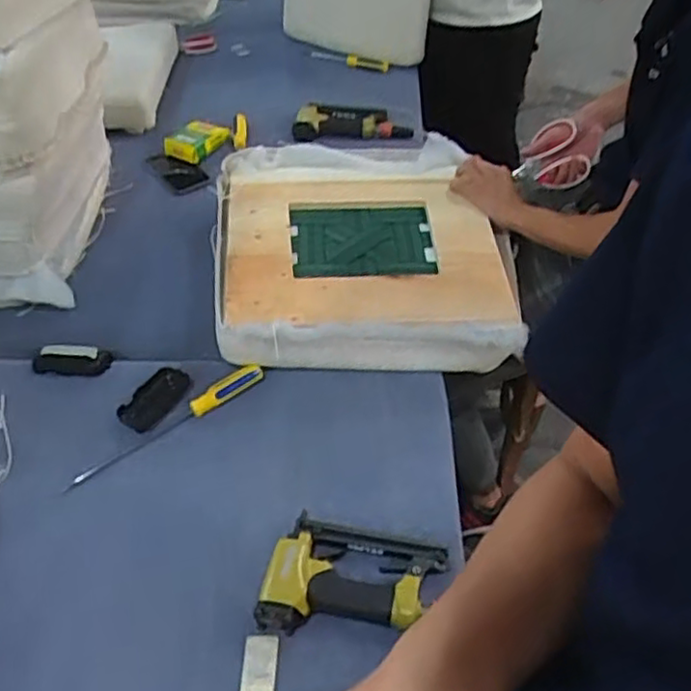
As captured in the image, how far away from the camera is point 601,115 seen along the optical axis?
1216 millimetres

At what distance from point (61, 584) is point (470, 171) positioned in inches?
36.46

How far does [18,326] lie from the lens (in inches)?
44.28

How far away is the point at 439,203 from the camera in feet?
4.045

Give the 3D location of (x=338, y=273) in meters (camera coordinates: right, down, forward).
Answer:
(-0.011, -0.113, 1.090)

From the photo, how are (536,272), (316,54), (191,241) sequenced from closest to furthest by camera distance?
(536,272) < (191,241) < (316,54)

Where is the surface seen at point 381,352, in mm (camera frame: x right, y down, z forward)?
(53, 11, 1008)

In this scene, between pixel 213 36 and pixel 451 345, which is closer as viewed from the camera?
pixel 451 345

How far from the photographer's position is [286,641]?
0.750 m

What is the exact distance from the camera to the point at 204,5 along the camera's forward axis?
2136mm

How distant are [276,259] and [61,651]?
24.45 inches

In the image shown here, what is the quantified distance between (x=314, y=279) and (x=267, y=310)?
97mm

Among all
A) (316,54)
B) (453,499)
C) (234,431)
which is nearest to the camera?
(453,499)

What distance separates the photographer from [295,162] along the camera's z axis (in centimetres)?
130.1

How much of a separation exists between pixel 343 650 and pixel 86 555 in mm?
316

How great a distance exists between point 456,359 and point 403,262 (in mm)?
190

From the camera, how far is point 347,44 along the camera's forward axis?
2.250 meters

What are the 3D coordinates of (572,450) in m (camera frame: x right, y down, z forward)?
(0.151, 0.070, 0.460)

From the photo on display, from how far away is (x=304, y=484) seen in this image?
35.14 inches

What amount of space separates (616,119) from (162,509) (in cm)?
99.0

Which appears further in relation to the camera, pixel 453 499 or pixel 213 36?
pixel 213 36

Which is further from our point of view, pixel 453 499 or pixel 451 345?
pixel 451 345

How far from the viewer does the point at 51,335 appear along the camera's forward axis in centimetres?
113.1
